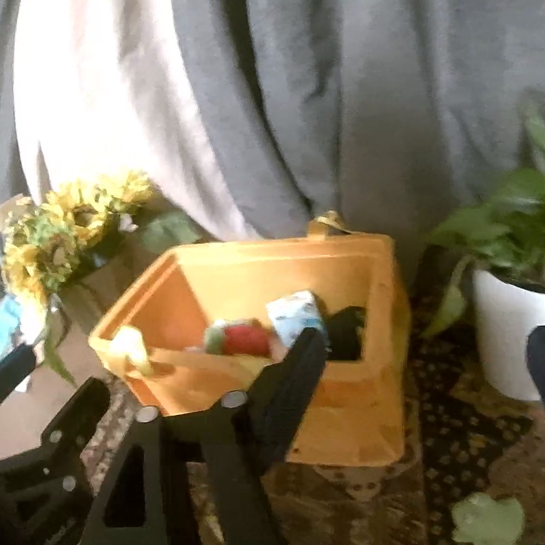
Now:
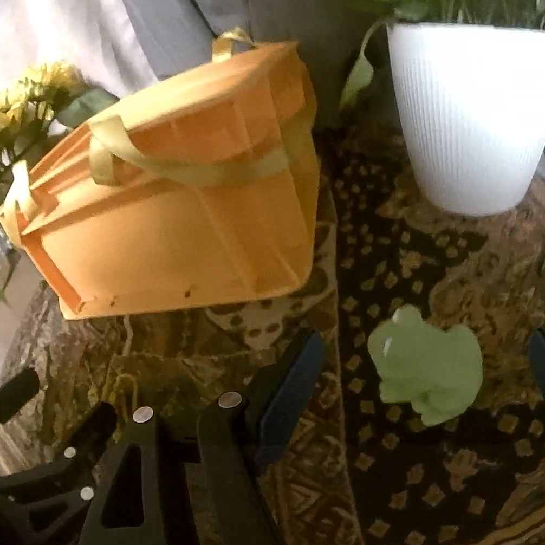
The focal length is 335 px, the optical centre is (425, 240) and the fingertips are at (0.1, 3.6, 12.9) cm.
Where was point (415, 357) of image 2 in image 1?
[477, 513]
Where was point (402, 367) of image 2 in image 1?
[468, 519]
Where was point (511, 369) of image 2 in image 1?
[542, 523]
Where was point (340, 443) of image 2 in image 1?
out of view
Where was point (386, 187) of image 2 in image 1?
[456, 366]
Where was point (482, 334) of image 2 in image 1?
[525, 499]
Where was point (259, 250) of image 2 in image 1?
[362, 428]
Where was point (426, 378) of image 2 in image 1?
[484, 528]
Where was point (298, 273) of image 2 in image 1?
[395, 450]
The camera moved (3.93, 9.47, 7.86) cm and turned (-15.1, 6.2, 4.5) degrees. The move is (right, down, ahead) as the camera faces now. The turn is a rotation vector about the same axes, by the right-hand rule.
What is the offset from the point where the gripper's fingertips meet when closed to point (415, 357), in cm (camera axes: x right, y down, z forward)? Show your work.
Match in image 1: (477, 513)
Lens distortion: too large to triangulate
Depth by eye ≈ 14.7 cm
Right of the camera ≈ -0.5 cm
Down from the camera ≈ 5.4 cm
Offset = (right, down, depth) - fingertips = (-0.5, 5.4, 14.7) - (0.1, 3.6, 12.9) = (-0.6, 1.8, 1.8) cm
Between the fingers? no
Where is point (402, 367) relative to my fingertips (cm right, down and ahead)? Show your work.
Match in image 1: (468, 519)
Lens distortion: too large to triangulate
Depth by eye ≈ 14.5 cm
Right of the camera ≈ -1.0 cm
Down from the camera ≈ 5.8 cm
Offset = (right, down, depth) - fingertips = (-1.0, 5.8, 14.5) - (0.1, 3.6, 12.9) = (-1.1, 2.2, 1.6) cm
Between the fingers? no
